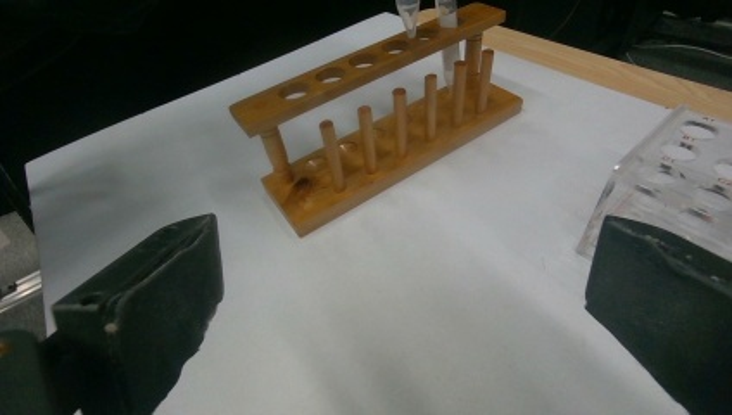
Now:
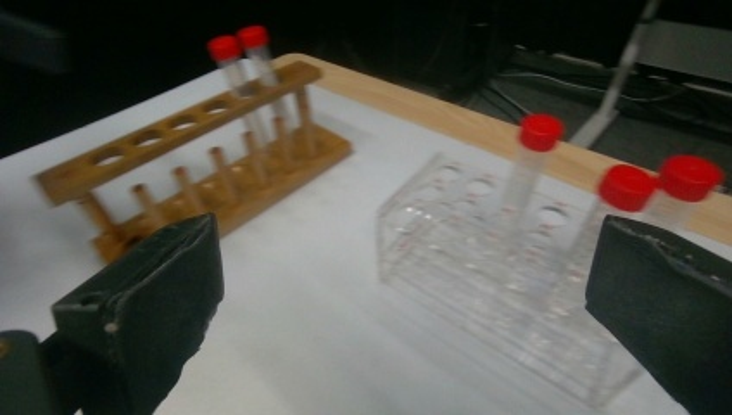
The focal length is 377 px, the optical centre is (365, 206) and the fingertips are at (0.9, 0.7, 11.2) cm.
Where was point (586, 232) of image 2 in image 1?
out of view
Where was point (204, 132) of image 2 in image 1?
[381, 74]
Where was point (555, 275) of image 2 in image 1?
out of view
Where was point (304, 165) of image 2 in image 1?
[472, 119]
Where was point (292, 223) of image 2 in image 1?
[464, 180]
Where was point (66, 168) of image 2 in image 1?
[261, 99]
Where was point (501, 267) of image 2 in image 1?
out of view
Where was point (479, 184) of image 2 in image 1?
out of view
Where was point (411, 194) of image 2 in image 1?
[654, 151]
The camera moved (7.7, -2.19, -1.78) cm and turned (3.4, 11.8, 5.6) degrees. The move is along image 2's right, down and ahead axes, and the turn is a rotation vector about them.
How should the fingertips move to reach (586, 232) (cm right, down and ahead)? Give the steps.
In image 1: out of view, so can't triangulate
Depth by eye: about 20.1 cm
Right of the camera = (x - centre x) * depth / focal length = (586 - 365) * 20.1 / 377 = 11.8 cm
Down from the camera = (y - centre y) * depth / focal length = (232 - 206) * 20.1 / 377 = 1.4 cm
Offset = (right, down, depth) - fingertips = (11.8, 1.4, 20.1) - (0.9, 0.7, 11.2) = (10.9, 0.7, 8.9) cm
Between the fingers? no
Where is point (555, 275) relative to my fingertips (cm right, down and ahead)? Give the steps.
In image 1: out of view, so can't triangulate
Depth by eye: about 19.8 cm
Right of the camera = (x - centre x) * depth / focal length = (555 - 365) * 19.8 / 377 = 10.0 cm
Down from the camera = (y - centre y) * depth / focal length = (275 - 206) * 19.8 / 377 = 3.6 cm
Offset = (right, down, depth) - fingertips = (10.0, 3.6, 19.8) - (0.9, 0.7, 11.2) = (9.1, 2.9, 8.6) cm
Between the fingers? no
